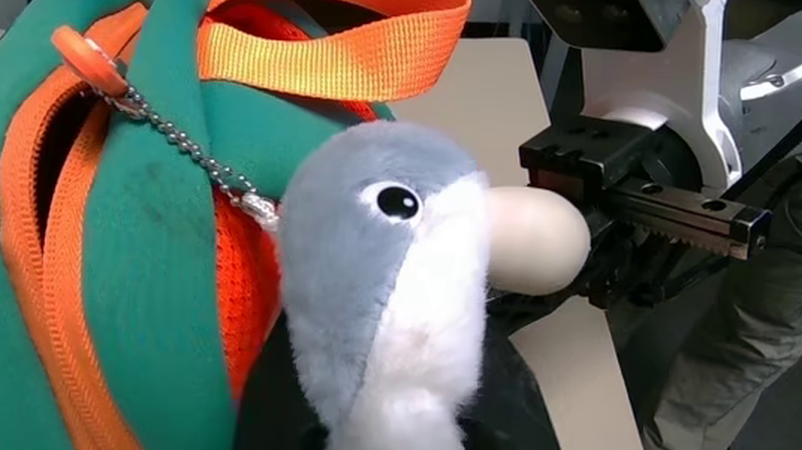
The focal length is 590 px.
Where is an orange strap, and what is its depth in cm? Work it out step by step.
Location: (388, 60)
Endpoints: (199, 36), (458, 36)
Size in pixels = 458 − 199 = 259 px
Actual size ≈ 6.1 cm
Distance = focal length × actual size / size in pixels = 590 × 6.1 / 259 = 13.9 cm
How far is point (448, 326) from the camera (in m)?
0.080
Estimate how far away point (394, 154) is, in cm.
9.1
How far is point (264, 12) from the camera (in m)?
0.148
